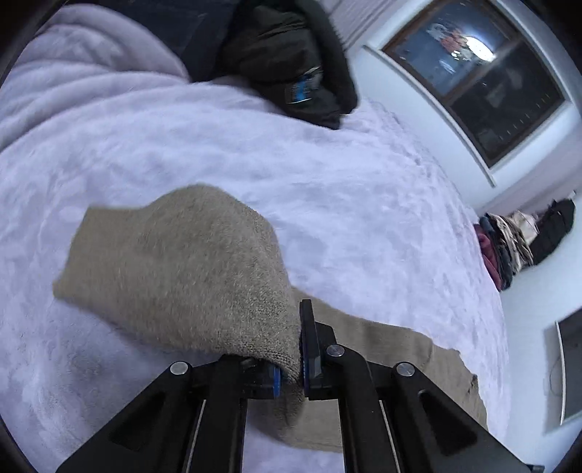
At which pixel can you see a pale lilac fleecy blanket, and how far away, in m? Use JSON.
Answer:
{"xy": [226, 153], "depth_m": 0.260}

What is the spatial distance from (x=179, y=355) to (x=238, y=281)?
70 mm

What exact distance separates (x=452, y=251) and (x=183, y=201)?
60.8 cm

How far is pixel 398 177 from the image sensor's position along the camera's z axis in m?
0.498

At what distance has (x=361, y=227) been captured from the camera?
1.009 ft

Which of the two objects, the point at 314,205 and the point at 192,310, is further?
the point at 314,205

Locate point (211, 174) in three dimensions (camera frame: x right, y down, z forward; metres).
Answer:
(-0.088, -0.082, 0.231)

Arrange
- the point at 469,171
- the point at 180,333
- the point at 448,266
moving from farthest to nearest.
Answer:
the point at 469,171 → the point at 448,266 → the point at 180,333

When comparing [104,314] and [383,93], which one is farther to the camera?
[383,93]

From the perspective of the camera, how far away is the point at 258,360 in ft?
0.262

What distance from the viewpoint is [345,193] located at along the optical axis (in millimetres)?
333

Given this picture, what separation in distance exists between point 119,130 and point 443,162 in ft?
5.583

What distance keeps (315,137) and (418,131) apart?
50.62 inches

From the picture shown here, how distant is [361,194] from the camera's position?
354 millimetres

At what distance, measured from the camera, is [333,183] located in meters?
0.332

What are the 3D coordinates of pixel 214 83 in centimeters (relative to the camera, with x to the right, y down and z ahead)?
(-15.0, -32.2, 33.5)

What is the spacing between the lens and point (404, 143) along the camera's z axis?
761 millimetres

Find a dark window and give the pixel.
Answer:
(484, 73)

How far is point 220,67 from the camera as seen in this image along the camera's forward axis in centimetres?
35.1
